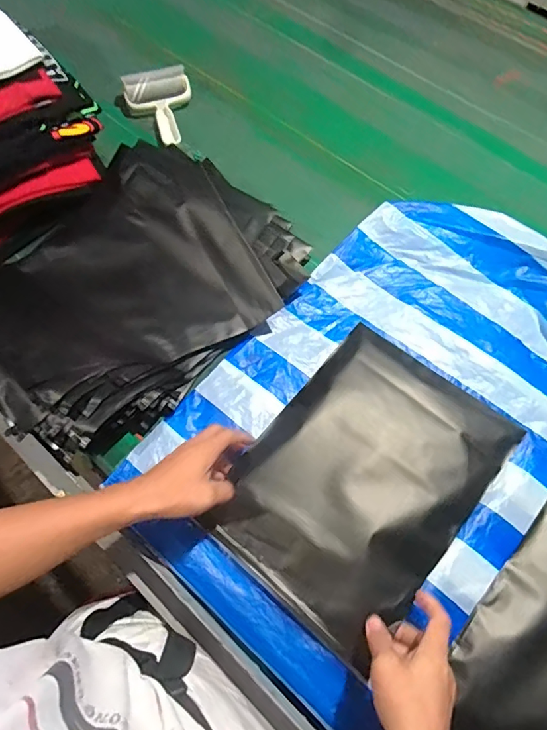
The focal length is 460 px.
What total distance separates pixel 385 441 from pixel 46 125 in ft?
2.035

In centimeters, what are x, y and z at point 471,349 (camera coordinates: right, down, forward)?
(27.2, -2.1, 63.2)

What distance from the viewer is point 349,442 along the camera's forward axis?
56.7 centimetres

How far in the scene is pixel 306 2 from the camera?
973mm

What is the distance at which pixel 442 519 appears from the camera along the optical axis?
1.762 ft

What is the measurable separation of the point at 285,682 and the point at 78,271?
593 millimetres

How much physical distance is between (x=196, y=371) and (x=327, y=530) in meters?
0.262

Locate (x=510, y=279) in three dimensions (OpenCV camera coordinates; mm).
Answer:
(341, -122, 661)

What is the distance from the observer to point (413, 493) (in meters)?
0.542

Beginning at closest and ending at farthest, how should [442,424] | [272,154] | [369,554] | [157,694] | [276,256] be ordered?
[157,694] → [369,554] → [442,424] → [276,256] → [272,154]

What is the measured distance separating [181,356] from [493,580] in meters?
0.459

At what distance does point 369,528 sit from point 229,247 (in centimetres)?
41.0

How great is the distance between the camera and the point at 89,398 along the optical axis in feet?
1.772

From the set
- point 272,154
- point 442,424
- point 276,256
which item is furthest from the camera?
point 272,154

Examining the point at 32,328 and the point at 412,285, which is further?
the point at 412,285

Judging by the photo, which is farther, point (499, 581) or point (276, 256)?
point (276, 256)

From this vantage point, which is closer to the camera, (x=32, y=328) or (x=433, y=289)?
(x=32, y=328)

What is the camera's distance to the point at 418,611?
1.644ft

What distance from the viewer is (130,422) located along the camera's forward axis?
57.8 cm

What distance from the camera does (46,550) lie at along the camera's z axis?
0.415 m

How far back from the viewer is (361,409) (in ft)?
1.912

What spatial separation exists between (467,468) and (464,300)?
24.7cm

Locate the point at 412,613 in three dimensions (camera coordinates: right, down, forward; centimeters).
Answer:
(15.1, 27.0, 50.1)
